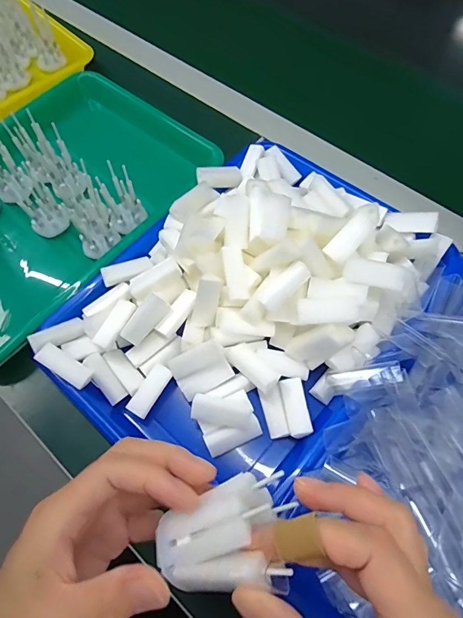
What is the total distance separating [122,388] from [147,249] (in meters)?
0.137

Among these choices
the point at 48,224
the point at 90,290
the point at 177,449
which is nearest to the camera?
the point at 177,449

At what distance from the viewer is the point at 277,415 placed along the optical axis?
0.326 m

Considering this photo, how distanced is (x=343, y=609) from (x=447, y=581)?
4.66 inches

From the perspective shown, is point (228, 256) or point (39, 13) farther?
point (39, 13)

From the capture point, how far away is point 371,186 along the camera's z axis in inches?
25.33

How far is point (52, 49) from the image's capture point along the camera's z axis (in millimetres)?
525

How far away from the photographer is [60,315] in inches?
13.98

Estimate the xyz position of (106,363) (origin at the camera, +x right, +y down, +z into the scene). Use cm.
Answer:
(-10.8, 4.7, 34.2)

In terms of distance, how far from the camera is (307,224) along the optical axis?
0.340m

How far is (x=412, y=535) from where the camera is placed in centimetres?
19.7

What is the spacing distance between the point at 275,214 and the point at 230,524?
0.237m

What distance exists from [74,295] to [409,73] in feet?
3.915

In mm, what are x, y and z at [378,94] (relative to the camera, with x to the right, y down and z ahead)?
(415, -603, 1153)

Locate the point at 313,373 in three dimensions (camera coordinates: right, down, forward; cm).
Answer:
(6.9, 5.5, 34.0)

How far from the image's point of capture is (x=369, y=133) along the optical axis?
120.7 cm

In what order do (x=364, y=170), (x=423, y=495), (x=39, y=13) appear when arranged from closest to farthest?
(x=423, y=495) < (x=39, y=13) < (x=364, y=170)

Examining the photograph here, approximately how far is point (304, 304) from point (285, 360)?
58 millimetres

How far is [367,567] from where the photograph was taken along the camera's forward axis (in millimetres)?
161

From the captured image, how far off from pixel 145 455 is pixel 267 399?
0.450 feet

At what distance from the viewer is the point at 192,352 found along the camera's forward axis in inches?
13.18

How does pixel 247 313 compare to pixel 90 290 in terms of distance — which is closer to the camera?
pixel 247 313
